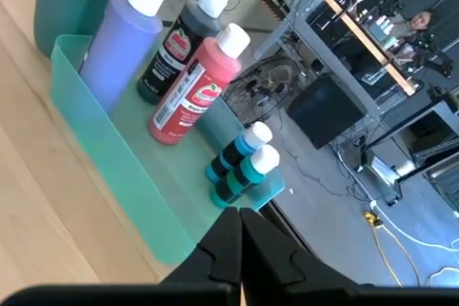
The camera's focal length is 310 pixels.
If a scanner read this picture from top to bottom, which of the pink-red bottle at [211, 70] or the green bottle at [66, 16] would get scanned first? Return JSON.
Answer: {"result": "the green bottle"}
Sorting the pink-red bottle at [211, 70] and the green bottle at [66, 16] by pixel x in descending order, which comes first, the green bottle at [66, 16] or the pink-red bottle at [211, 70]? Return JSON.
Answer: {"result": "the pink-red bottle"}
